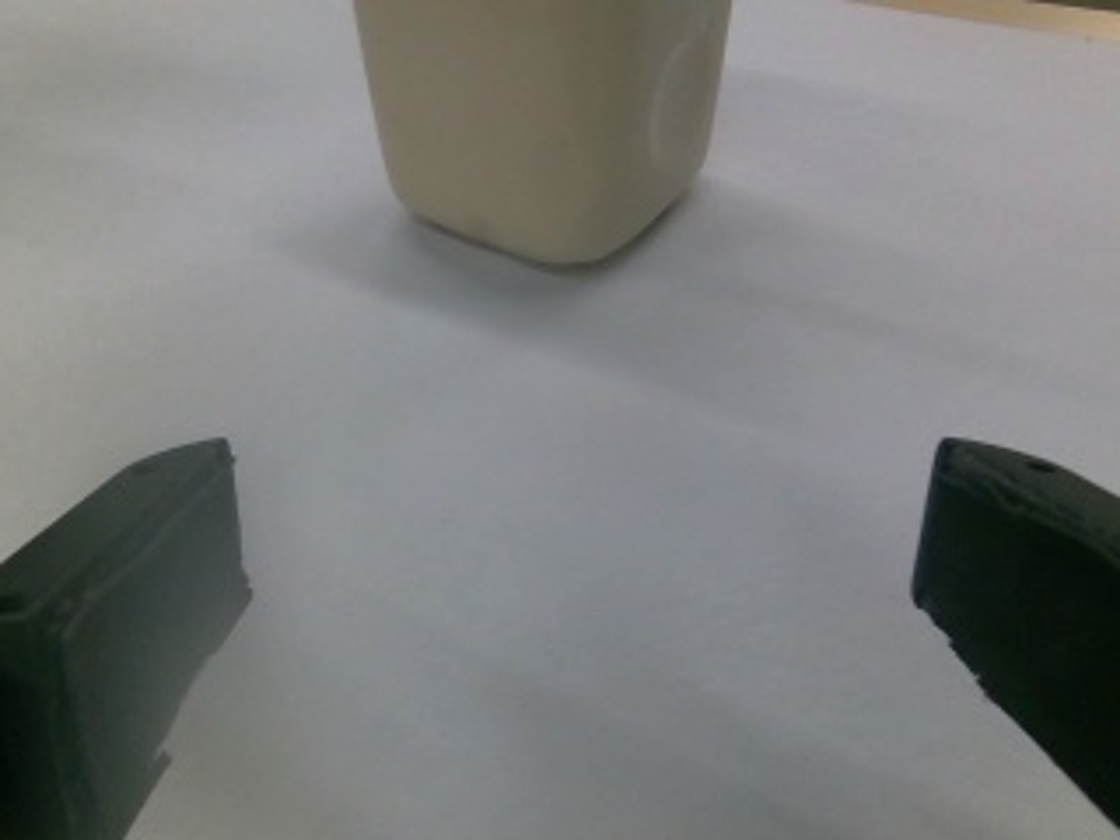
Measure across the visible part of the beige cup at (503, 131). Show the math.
Actual size ~ 9.3 cm
Opposite edges: (379, 131), (708, 131)
Apparent size = 708 - 379 = 329 px
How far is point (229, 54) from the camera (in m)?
0.34
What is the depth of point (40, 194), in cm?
26.5
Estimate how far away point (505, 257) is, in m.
0.22
